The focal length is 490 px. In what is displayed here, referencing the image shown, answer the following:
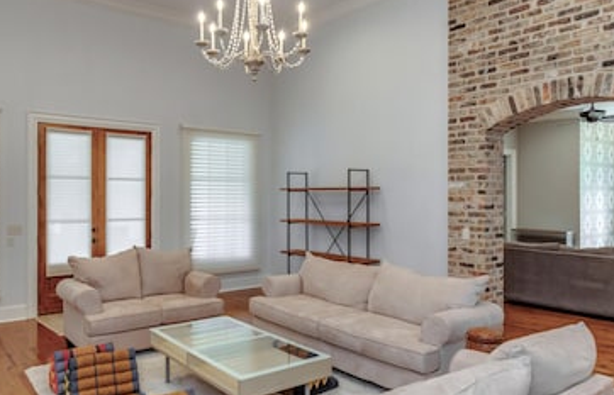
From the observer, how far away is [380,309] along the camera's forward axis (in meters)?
4.24

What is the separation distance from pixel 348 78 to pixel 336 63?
34 cm

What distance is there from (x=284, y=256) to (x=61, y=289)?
384 centimetres

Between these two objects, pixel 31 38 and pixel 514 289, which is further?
pixel 514 289

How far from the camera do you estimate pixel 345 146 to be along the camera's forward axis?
265 inches

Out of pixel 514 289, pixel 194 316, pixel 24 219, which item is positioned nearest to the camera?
pixel 194 316

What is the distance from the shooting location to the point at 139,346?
4173 mm

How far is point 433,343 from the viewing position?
3469 millimetres

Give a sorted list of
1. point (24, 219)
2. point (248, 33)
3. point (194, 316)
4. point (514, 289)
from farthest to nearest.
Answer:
point (514, 289) > point (24, 219) > point (194, 316) > point (248, 33)

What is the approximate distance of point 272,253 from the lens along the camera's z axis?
7756mm

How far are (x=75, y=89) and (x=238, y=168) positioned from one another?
103 inches

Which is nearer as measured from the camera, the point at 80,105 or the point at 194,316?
the point at 194,316

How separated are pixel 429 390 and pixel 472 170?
3996 mm

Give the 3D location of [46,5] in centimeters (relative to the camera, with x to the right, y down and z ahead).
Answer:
(-306, -224, 543)

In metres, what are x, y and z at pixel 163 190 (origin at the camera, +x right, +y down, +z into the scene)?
(-1.98, -0.09, 6.50)

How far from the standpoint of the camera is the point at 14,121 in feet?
17.1

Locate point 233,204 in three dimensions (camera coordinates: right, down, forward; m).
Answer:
(-1.14, 0.11, 7.33)

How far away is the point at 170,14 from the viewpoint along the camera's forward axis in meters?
6.46

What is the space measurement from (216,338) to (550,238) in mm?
7553

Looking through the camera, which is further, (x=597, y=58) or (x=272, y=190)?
(x=272, y=190)

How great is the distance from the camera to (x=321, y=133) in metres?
7.05

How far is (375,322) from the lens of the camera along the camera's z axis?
395cm

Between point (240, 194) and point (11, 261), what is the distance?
3.32 meters
